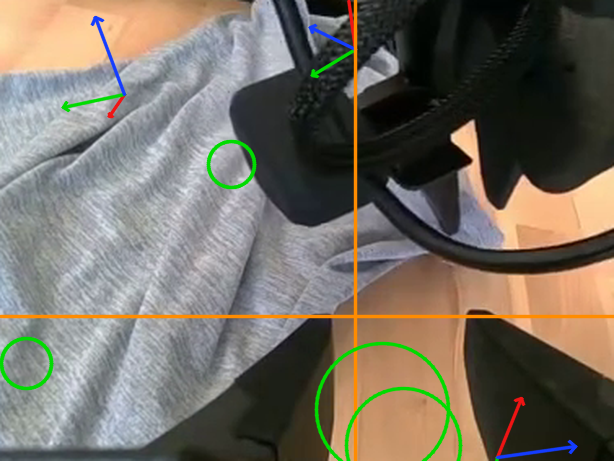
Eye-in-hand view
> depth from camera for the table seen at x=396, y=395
246 mm.
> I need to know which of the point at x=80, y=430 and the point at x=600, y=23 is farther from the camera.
The point at x=80, y=430.
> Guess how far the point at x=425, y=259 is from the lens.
301 mm.
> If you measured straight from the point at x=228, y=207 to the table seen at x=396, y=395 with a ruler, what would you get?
129 mm.
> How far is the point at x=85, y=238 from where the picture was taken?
269 mm.
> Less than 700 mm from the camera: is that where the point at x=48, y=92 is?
Yes.
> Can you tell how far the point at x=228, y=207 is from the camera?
285 mm.
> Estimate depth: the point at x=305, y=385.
73 mm.
